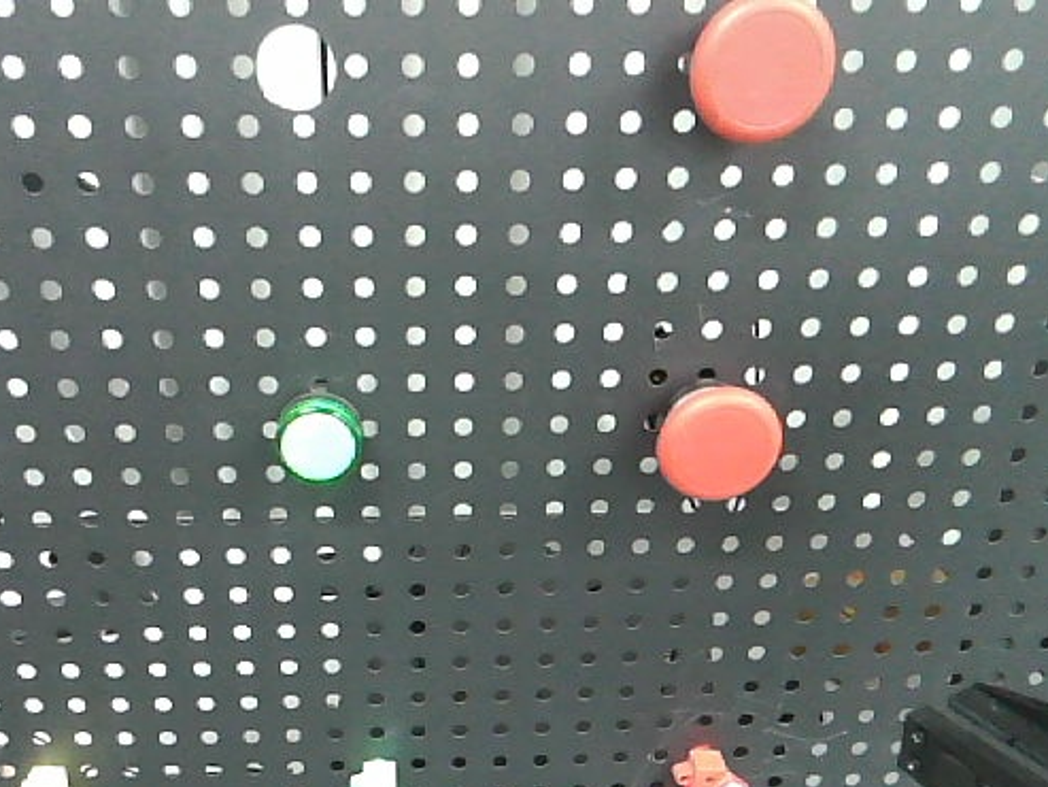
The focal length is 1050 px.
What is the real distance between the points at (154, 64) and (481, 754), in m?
0.27
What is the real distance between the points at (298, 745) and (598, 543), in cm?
14.0
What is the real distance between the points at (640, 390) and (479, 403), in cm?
5.3
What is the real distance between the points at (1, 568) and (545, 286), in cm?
21.0
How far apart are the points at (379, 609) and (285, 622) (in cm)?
3.4
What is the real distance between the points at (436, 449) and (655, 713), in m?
0.14
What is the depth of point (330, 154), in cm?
30.6
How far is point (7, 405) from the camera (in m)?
0.34
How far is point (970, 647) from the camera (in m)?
0.40
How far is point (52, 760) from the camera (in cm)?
40.5
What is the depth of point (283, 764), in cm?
40.5
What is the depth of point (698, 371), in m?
0.34
